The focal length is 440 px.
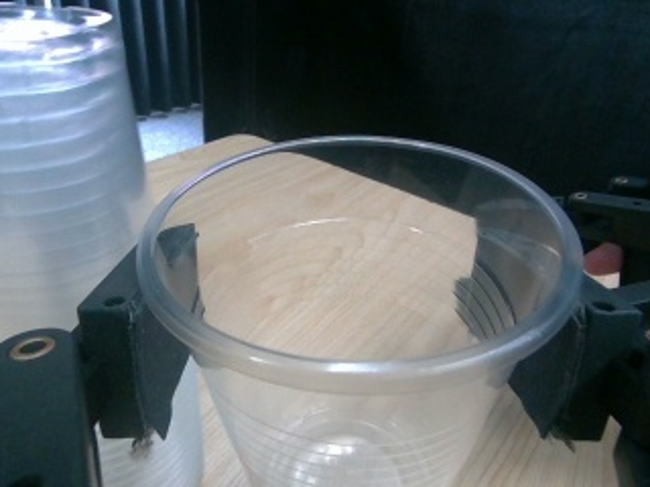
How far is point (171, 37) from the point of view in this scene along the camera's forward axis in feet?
7.255

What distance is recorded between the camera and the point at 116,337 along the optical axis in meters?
0.070

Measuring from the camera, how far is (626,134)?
971 mm

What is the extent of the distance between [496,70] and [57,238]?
1.186 m

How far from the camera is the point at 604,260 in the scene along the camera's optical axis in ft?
0.718

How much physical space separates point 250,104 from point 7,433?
149.2 centimetres

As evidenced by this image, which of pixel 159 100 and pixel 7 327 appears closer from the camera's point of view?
pixel 7 327

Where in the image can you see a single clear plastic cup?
(362,335)

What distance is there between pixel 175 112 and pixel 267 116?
46.28 inches

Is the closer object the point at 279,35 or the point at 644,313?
the point at 644,313

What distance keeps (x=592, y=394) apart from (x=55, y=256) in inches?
4.19

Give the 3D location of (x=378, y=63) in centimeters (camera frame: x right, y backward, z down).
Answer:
(15.2, -128.1, -51.7)

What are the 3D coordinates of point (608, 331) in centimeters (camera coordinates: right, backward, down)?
(4.5, -7.3, 1.4)

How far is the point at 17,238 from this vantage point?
0.283 ft

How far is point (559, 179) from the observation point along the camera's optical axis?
3.554ft

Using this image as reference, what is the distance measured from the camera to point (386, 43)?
124.7 cm

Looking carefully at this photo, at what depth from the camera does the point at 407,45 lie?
47.66 inches

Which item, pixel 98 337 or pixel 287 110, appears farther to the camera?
pixel 287 110
